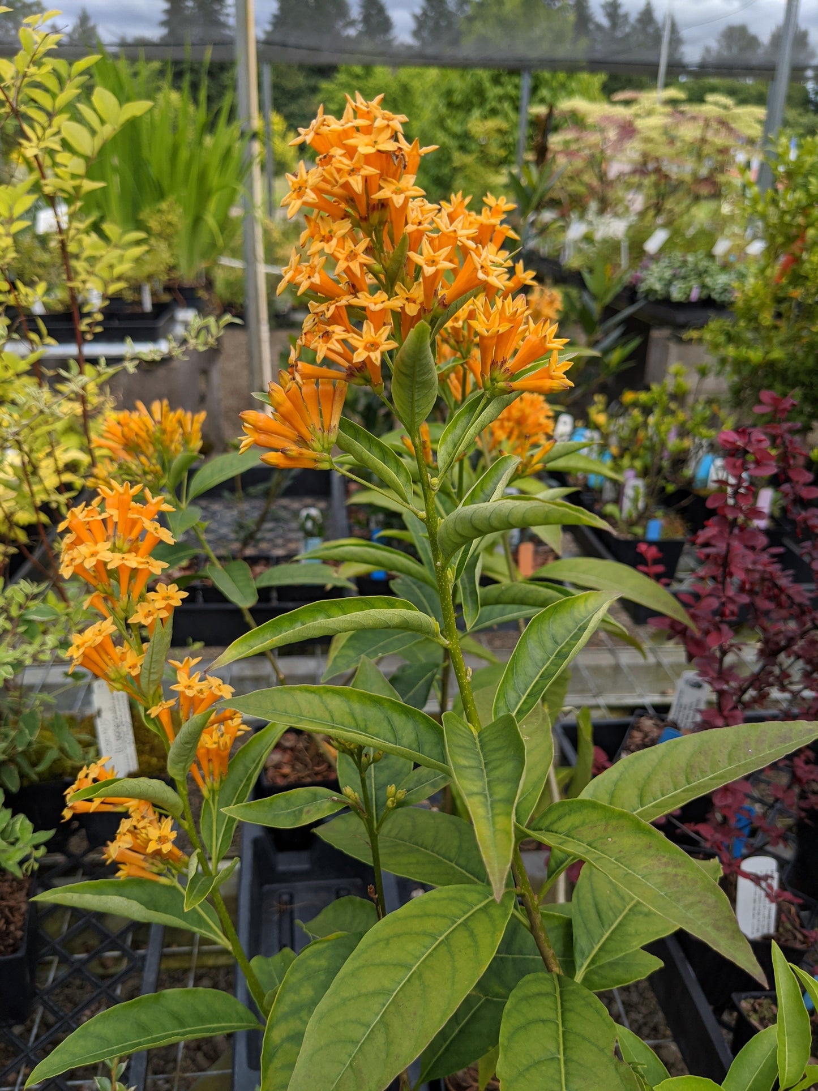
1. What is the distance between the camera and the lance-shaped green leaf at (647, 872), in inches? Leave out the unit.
15.1
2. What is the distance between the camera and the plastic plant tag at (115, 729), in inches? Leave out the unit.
27.6
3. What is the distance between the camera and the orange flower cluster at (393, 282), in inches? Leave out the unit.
17.0
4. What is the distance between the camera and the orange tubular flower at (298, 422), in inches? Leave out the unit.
17.3
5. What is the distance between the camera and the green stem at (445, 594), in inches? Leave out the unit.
17.7
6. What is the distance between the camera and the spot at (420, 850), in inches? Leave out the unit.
20.5
